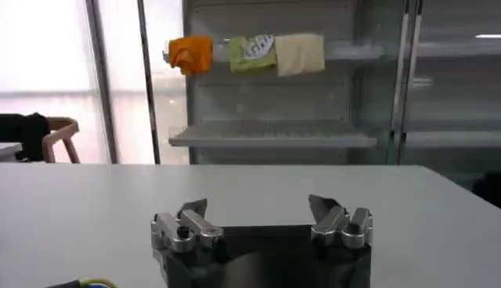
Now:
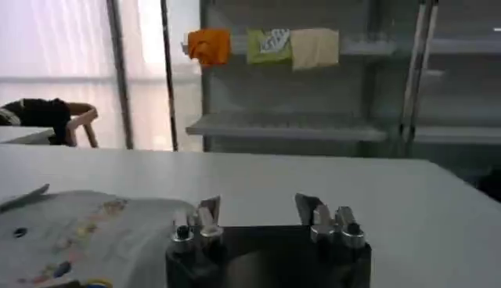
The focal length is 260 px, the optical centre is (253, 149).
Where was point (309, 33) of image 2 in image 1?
[293, 38]
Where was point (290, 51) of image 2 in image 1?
[275, 57]
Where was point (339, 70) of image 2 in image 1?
[325, 76]
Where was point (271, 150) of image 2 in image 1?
[260, 161]
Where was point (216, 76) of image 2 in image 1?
[200, 86]
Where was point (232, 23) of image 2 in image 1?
[216, 31]
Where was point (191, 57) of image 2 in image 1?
[172, 66]
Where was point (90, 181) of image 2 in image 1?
[43, 202]
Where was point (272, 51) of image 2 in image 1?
[256, 57]
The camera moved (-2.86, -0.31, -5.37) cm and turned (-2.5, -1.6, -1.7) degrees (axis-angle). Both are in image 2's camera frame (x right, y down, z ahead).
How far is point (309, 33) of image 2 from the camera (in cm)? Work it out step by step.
Same point in image 1: (293, 38)
Lens distortion: small
Without the rotation = (293, 38) rotated by (2.5, 1.6, 1.7) degrees = (305, 25)
Shift in y = 25 − 33 = -8 px, too small to triangulate
Estimated depth ≈ 105.6 cm
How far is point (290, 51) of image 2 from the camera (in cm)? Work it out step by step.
Same point in image 1: (275, 57)
Lens distortion: small
Without the rotation = (275, 57) rotated by (2.5, 1.6, 1.7) degrees = (286, 45)
Shift in y = 45 − 51 = -6 px, too small to triangulate
Estimated depth ≈ 106.4 cm
